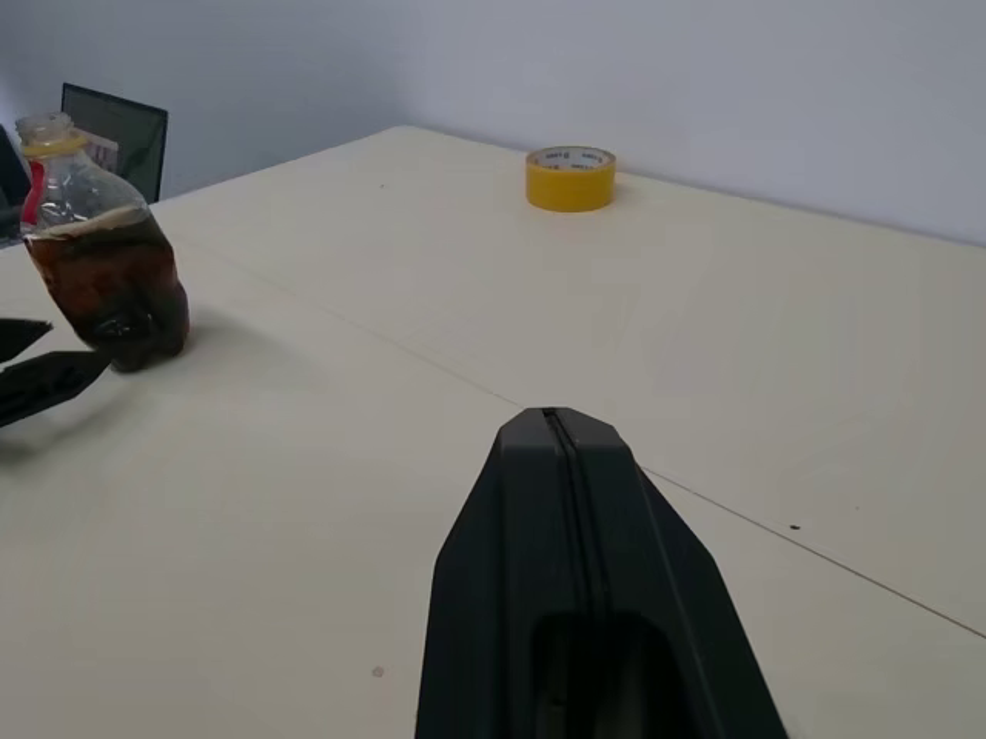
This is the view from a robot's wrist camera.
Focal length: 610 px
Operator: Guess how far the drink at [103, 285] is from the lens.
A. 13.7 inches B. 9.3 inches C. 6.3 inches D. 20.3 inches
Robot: A
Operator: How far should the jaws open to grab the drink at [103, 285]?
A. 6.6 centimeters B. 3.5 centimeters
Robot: A
